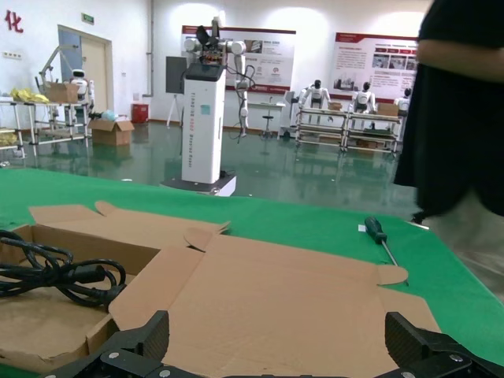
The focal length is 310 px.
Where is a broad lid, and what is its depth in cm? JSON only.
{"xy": [276, 308], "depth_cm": 33.5}
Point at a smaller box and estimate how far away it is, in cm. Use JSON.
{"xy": [47, 331], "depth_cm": 33.7}
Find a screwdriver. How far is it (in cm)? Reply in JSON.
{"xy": [378, 237], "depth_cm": 64.4}
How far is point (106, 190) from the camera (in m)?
0.799
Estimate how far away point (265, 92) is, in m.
6.335
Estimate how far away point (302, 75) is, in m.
6.213
